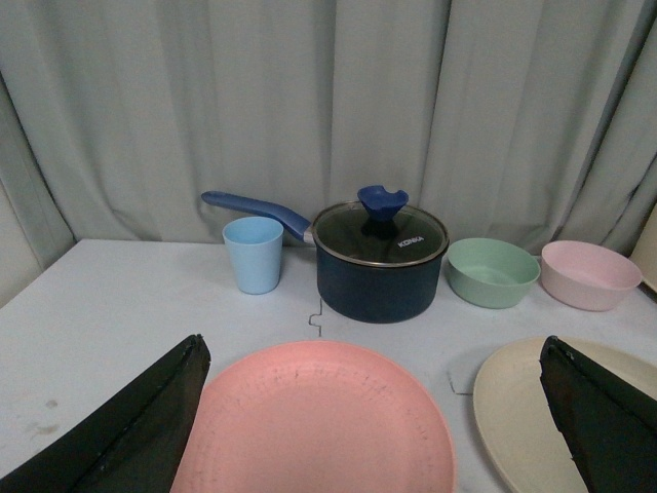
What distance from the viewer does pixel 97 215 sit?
63.2 cm

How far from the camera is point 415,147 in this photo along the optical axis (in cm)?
54.0

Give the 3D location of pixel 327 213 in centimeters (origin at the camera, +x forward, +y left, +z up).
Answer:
(55.5, 0.0, 5.3)

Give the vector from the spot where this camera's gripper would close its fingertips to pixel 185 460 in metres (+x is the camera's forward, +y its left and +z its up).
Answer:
(0.235, 0.127, -0.151)

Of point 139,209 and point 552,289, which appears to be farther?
point 139,209

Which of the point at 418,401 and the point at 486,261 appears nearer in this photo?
the point at 418,401

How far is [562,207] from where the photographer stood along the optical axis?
580mm

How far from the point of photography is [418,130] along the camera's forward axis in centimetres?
52.5

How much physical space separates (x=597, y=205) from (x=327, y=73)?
1.383ft

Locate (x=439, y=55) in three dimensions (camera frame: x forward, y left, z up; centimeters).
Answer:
(47.3, -13.0, 22.8)

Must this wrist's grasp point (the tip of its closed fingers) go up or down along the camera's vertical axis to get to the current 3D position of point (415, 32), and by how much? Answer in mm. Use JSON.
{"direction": "up", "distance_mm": 267}

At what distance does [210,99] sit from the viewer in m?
0.518

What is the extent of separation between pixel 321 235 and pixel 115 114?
1.033 ft

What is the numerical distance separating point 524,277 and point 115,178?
0.593m

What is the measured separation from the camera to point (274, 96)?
505mm

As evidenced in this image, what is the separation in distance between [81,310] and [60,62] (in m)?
0.306

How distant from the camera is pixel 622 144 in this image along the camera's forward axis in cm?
52.1

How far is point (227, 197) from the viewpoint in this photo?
1.912 feet

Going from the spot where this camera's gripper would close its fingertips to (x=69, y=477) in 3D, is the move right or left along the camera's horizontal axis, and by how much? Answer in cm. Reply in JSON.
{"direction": "left", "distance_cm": 4.7}

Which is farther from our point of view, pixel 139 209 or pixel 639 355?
pixel 139 209

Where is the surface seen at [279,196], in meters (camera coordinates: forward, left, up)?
(0.589, 0.069, 0.080)

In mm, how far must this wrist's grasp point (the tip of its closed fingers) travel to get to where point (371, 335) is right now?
397

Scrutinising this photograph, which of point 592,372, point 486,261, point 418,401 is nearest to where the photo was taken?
point 592,372

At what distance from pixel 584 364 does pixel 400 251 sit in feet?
1.268

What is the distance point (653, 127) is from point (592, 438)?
581 millimetres

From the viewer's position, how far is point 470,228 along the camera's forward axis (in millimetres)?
611

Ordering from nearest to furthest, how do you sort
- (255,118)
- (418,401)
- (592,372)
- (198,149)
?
(592,372) < (418,401) < (255,118) < (198,149)
